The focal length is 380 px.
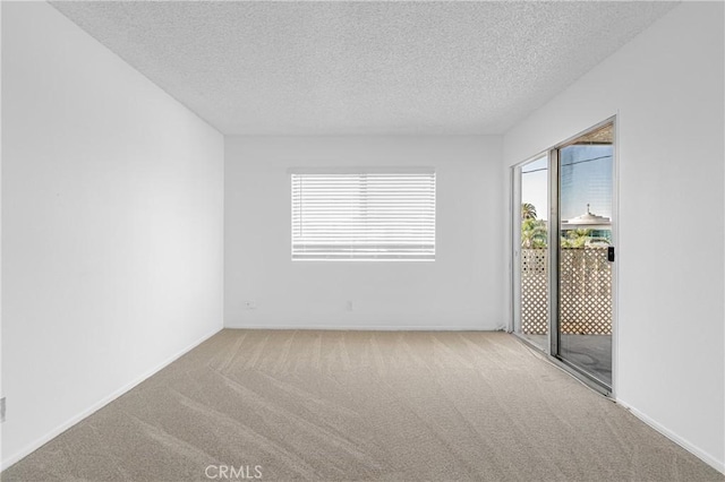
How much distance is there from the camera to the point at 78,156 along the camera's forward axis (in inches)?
97.1

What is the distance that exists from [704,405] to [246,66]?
364cm

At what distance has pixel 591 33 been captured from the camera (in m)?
2.51

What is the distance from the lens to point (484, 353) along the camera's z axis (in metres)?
3.92

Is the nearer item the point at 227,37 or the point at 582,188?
the point at 227,37

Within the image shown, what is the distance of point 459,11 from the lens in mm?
2270

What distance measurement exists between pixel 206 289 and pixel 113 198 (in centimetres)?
187

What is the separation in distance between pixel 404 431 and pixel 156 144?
3122 millimetres

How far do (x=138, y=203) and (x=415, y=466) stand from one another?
2.83m

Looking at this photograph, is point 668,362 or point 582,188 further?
point 582,188

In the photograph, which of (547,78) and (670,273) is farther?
(547,78)

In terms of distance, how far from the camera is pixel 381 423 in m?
2.43

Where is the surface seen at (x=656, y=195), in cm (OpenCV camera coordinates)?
(184, -29, 238)

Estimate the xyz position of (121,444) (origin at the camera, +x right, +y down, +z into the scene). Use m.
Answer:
(-1.38, 1.17, 2.19)

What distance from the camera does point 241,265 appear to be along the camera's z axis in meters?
4.98

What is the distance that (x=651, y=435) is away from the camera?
2279mm

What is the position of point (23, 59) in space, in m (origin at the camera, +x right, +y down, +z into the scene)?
(-1.83, -0.98, 2.06)

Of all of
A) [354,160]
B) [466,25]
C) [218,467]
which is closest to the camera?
[218,467]

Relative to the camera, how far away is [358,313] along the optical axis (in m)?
4.95

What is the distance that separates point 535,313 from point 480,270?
0.81 metres

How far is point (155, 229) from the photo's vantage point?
341 cm

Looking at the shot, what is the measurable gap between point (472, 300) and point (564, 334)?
1.38 meters

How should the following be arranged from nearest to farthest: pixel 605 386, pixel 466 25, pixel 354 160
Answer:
pixel 466 25 → pixel 605 386 → pixel 354 160
